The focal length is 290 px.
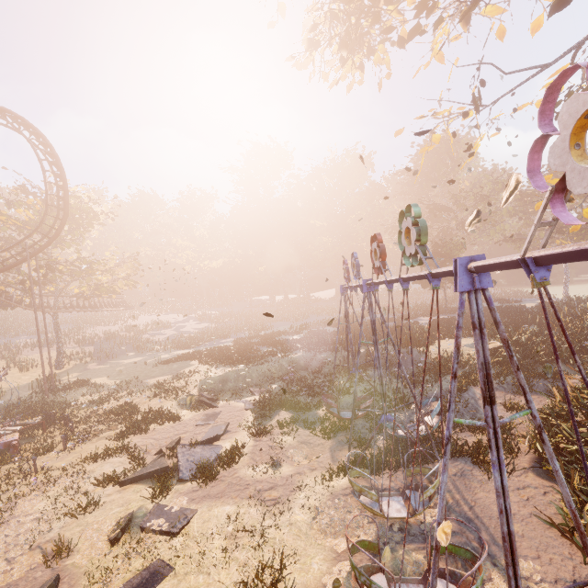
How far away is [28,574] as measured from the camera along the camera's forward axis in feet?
24.4

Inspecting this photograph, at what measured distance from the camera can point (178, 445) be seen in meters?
13.4

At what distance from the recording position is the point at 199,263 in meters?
67.8

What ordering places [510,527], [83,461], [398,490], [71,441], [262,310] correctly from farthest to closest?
[262,310] → [71,441] → [83,461] → [398,490] → [510,527]

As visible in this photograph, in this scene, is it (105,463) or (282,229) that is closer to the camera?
(105,463)

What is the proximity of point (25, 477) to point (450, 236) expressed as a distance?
5125cm

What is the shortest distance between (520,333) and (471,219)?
18708 mm

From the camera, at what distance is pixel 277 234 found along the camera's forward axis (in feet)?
211

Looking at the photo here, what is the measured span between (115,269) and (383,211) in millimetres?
53238

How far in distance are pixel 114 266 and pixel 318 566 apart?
38.0m

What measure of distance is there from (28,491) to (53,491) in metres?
1.12

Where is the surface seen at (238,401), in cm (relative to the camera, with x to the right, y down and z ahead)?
(-344, 662, 1819)

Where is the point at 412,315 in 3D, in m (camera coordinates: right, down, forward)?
(15.50, 2.81, 38.31)

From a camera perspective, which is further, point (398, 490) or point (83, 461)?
point (83, 461)

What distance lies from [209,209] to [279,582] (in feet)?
217

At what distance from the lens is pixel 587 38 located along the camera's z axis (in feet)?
37.2

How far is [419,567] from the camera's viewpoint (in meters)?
6.34

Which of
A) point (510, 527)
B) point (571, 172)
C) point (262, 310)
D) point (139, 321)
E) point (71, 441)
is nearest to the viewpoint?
point (571, 172)

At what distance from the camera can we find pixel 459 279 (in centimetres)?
363

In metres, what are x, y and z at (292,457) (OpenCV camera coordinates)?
(-0.05, 6.43, 11.53)

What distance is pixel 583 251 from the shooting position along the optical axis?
2113 millimetres

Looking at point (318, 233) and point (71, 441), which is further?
point (318, 233)

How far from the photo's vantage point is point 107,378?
26.6 m
